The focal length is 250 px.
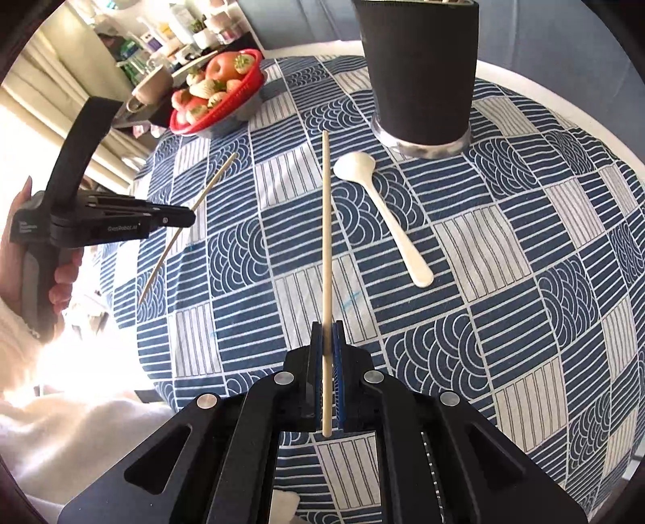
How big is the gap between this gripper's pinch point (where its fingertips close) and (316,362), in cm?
4.2

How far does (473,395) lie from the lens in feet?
0.47

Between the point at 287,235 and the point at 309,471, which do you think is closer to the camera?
the point at 309,471

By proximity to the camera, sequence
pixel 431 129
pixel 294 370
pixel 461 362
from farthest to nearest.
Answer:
pixel 431 129 > pixel 461 362 > pixel 294 370

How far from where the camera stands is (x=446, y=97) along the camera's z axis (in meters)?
0.15

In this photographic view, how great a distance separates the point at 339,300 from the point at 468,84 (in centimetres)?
22.3

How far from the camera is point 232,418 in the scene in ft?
0.20

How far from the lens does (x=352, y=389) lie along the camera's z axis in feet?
0.24

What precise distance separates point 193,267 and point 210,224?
0.176ft

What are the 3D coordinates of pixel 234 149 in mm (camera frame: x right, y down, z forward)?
(-120, -163, 300)

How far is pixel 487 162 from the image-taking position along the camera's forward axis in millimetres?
194

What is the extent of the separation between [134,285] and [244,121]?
0.29 meters

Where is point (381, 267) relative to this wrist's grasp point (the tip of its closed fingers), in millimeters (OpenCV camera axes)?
(47, -37, 67)

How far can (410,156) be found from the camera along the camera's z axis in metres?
0.22

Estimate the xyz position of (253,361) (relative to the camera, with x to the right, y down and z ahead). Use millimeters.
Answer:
(-59, 82, 201)

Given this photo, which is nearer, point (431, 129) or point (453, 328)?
point (453, 328)

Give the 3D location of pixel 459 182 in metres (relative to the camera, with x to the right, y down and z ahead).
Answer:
(0.130, -0.080, 0.198)

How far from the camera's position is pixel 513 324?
0.492 feet

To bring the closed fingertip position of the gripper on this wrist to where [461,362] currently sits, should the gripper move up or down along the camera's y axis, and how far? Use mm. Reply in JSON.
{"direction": "down", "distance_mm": 35}

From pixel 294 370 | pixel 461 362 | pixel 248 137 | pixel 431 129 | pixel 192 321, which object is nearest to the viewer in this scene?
pixel 294 370

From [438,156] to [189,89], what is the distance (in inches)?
13.67

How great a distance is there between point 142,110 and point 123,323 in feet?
1.58

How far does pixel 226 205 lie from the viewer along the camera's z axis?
0.27 metres

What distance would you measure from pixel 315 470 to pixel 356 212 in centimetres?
23.0

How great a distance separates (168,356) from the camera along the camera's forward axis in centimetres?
22.8

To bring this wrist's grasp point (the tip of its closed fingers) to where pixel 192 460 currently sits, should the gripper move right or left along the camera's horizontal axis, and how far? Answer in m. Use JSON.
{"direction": "left", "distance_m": 0.031}

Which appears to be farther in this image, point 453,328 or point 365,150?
point 365,150
